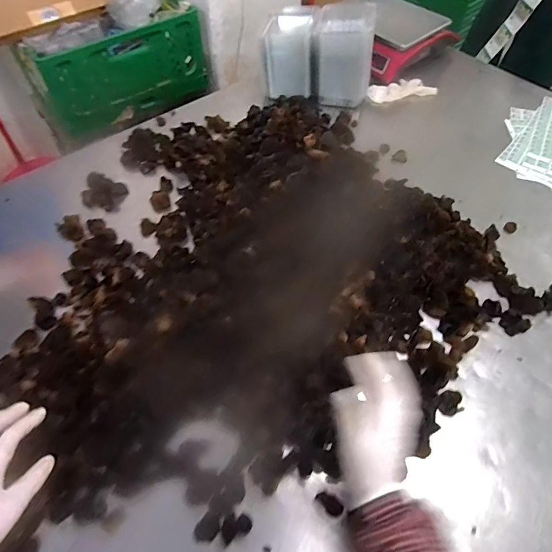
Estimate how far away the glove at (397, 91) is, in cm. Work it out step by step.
Opposite edges: (368, 100), (436, 88)
Real size ≈ 19.0 cm
Apparent size = sqrt((436 - 368)^2 + (100 - 88)^2) = 69 px
Focal length ≈ 410 px
Depth = focal length * real size / apparent size = 410 * 19.0 / 69 = 112.9 cm
